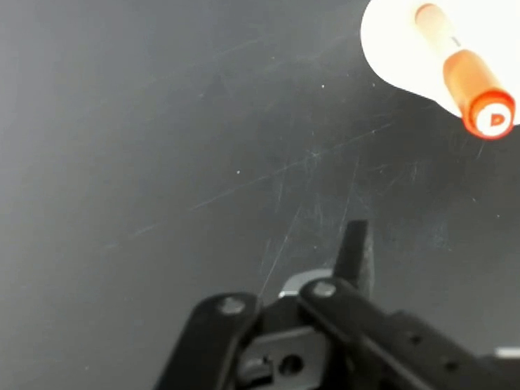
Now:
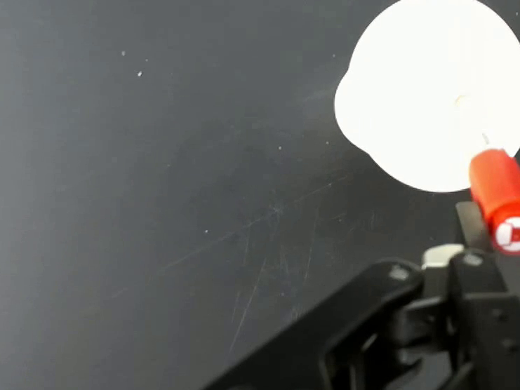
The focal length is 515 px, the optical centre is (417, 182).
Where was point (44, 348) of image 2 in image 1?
[58, 286]
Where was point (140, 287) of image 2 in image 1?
[163, 227]
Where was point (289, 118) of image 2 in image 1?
[335, 54]
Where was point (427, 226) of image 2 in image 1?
[470, 187]
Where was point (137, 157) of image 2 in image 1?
[168, 83]
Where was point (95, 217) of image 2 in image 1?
[118, 146]
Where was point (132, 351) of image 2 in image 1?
[153, 295]
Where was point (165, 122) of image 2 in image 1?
[200, 46]
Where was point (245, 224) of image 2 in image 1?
[280, 167]
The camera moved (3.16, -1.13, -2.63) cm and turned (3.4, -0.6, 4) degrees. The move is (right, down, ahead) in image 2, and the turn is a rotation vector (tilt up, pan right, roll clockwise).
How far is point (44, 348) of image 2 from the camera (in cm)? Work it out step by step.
Match in image 1: (58, 286)
Lens distortion: small
Without the rotation = (58, 286) rotated by (-3.4, 0.6, -4) degrees = (70, 342)
Disparity in x = 70 - 44 = 26 px
Pixels from centre = 70 - 417 = -347 px
Depth = (focal length × move right - pixels from centre × move ahead) / disparity = (515 × 3.16 - (-347) × (-2.63)) / 26 = (1627.4 - 912.61) / 26 = 714.79 / 26 = 27.5 cm
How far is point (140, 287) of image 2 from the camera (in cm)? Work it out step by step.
Match in image 1: (163, 227)
Lens distortion: small
Without the rotation = (163, 227) rotated by (-3.4, 0.6, -4) degrees = (173, 275)
Disparity in x = 173 - 140 = 33 px
Pixels from centre = 173 - 417 = -244 px
Depth = (focal length × move right - pixels from centre × move ahead) / disparity = (515 × 3.16 - (-244) × (-2.63)) / 33 = (1627.4 - 641.72) / 33 = 985.68 / 33 = 29.9 cm
